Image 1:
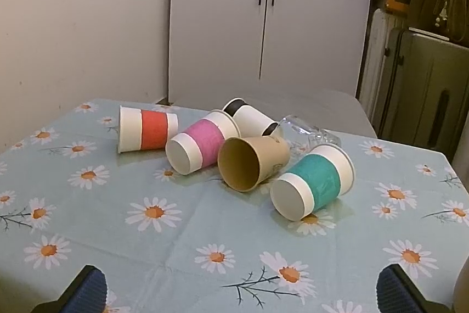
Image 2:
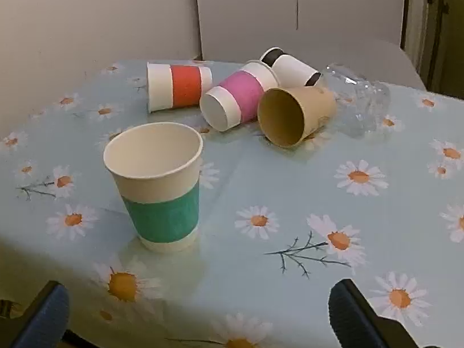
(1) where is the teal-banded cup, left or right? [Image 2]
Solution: left
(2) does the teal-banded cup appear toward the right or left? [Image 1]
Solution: right
